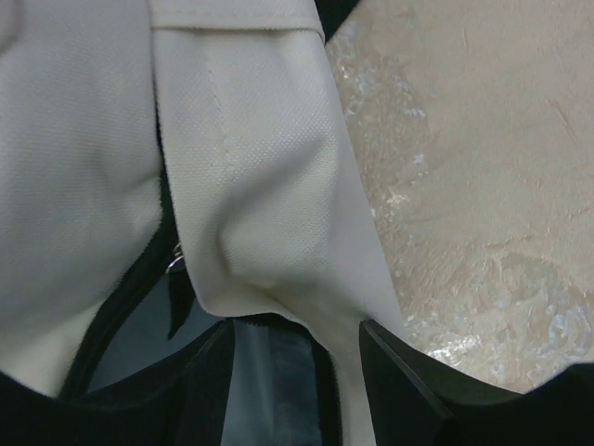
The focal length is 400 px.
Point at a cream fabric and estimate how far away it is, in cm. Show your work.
Location: (280, 245)
Opposite edges: (182, 245), (363, 194)
Size in pixels = sqrt((363 - 182)**2 + (245 - 194)**2) = 188 px
True size ~ 6.8 cm
Distance from the camera = focal length * true size / size in pixels = 400 * 6.8 / 188 = 14.5 cm
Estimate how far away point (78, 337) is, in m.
0.149
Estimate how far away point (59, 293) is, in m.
0.136
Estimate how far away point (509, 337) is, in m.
0.210
